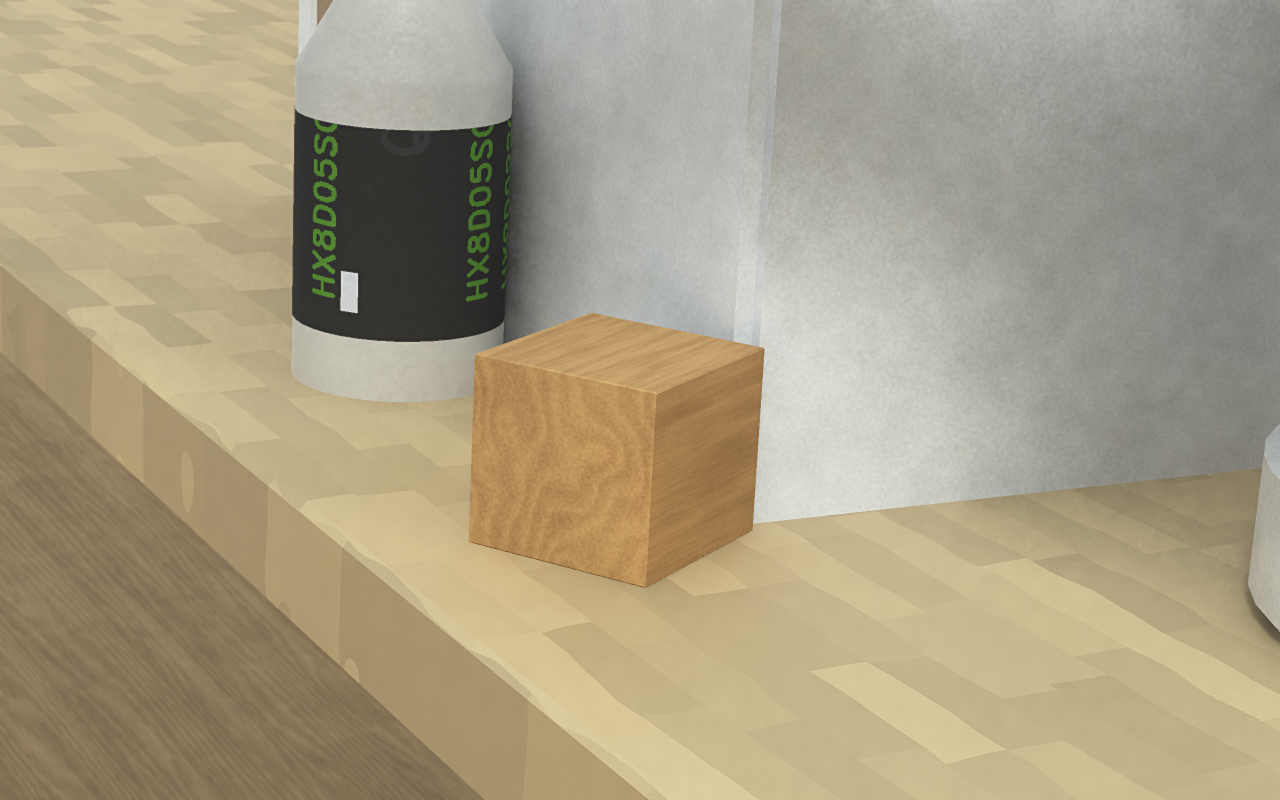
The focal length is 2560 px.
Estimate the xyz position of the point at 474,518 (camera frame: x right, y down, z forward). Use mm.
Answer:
(-34, 24, 518)

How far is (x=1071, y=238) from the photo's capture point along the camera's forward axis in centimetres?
55.6

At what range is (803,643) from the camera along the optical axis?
0.477 m

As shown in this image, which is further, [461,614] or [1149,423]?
[1149,423]

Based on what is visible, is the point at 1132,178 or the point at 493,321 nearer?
the point at 1132,178

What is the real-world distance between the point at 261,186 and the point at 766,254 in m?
0.353

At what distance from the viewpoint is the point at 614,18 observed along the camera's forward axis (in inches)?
22.48

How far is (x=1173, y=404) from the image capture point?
58.1cm

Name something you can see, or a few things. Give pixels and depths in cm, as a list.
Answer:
- block [615,446]: 49.7 cm

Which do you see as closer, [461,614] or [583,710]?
[583,710]

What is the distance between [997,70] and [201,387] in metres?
0.209

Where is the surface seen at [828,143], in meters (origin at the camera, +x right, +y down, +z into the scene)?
(0.039, -0.052, 0.523)

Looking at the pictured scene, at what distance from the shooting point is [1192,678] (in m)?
0.470

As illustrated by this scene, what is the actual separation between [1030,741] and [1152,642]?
58 mm

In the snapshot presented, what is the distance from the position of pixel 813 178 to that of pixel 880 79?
0.025m

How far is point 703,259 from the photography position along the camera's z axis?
21.27 inches

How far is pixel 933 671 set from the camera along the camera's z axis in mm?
467

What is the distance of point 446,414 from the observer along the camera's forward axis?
60.6 centimetres
